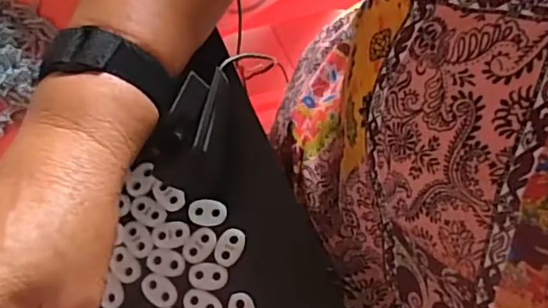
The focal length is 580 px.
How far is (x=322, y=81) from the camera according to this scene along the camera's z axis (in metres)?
0.425

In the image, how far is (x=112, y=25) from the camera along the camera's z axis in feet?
0.908

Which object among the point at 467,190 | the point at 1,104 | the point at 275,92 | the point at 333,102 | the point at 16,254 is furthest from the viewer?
the point at 275,92

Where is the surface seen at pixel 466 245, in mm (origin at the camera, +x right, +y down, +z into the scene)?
(84, 40, 253)

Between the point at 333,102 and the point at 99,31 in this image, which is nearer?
the point at 99,31

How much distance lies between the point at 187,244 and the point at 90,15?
0.141 metres

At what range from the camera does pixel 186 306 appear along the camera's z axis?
335 millimetres

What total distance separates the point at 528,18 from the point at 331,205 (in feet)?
0.649

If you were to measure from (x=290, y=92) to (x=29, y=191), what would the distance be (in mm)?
262

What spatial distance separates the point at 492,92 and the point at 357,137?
0.079 m

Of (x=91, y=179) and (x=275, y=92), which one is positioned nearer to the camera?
(x=91, y=179)

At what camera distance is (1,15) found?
37.7 cm

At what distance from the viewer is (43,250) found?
0.222 metres

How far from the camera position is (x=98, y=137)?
253 millimetres

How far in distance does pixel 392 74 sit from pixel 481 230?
0.078 meters

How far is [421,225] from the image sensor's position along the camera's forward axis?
271 millimetres

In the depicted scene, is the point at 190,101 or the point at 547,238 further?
the point at 190,101

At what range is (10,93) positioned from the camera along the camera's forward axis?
1.200 ft

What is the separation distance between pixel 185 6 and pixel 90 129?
88 millimetres

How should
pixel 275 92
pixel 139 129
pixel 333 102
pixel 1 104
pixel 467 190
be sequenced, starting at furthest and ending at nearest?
pixel 275 92, pixel 333 102, pixel 1 104, pixel 139 129, pixel 467 190

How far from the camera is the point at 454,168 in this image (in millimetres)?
247

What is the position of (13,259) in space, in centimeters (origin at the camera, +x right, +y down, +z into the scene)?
(-9.7, 3.9, 21.5)

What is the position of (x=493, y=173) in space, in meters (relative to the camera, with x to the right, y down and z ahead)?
(0.090, 0.008, 0.236)
